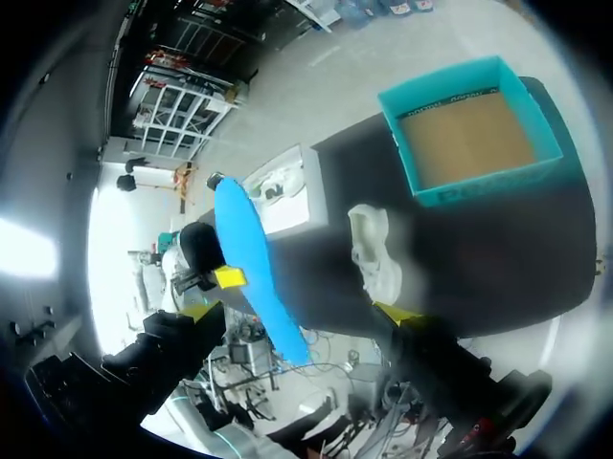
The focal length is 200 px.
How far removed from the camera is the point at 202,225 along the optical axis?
12.19 inches

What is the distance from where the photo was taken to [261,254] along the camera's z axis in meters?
0.205

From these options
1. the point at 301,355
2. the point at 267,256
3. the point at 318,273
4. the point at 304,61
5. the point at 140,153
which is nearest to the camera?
the point at 267,256

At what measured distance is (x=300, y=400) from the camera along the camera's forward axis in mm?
1733

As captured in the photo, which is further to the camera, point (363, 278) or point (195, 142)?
point (195, 142)

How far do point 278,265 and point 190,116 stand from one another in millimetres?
3705

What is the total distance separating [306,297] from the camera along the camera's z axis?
2.425 ft

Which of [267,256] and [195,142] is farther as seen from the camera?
[195,142]

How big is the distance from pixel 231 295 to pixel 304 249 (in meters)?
0.673

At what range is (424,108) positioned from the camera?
0.423 meters

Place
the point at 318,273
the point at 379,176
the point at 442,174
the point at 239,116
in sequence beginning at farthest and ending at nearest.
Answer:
the point at 239,116, the point at 318,273, the point at 379,176, the point at 442,174

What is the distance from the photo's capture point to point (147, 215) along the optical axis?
362.8cm

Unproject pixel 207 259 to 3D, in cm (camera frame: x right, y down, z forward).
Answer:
(-14.9, 4.5, 30.0)

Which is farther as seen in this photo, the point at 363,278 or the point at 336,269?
the point at 336,269

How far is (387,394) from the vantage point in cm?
87.3

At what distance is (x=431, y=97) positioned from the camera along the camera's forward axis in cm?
36.8

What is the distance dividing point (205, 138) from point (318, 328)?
4421 millimetres

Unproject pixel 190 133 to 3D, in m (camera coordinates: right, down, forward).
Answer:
(-2.316, -2.081, 3.446)

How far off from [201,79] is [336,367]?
425.5cm

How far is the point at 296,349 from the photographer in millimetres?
233

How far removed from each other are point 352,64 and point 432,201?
1978 mm

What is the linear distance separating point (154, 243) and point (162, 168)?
1893 millimetres

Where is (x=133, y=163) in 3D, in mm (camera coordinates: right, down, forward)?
(-3950, -1616, 3389)
